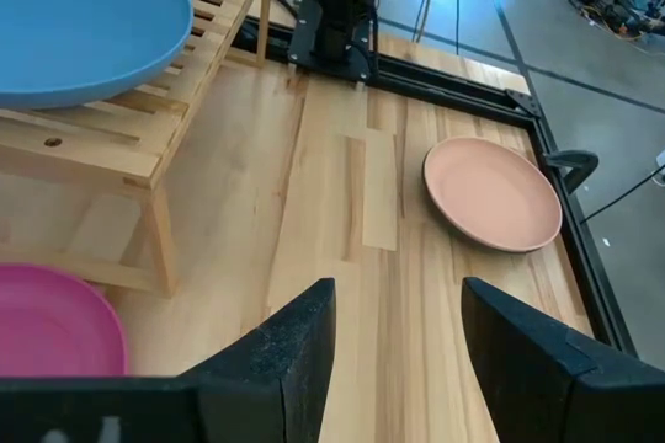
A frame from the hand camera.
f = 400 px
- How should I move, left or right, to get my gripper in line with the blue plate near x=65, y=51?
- left
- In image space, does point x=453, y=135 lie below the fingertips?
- no
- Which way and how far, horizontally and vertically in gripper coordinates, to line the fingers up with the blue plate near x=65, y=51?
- 20.8 cm left, then 7.1 cm up
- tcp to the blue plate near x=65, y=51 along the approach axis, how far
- approximately 18.7 cm
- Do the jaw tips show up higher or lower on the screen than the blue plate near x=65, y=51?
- lower
